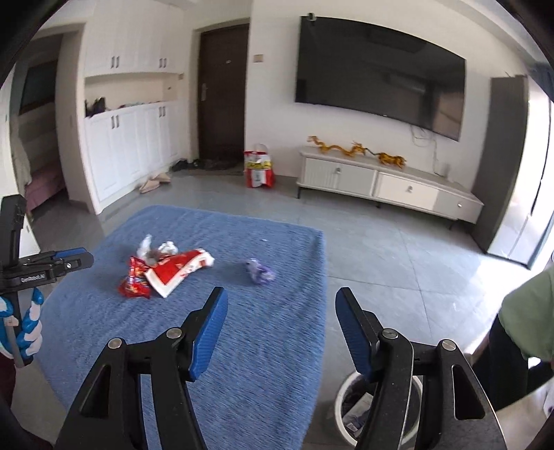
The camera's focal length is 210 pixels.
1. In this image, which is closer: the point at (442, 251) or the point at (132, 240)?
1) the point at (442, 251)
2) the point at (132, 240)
2
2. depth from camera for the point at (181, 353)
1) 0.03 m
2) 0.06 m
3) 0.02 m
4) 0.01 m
2
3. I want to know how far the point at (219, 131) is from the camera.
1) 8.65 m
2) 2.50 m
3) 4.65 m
2
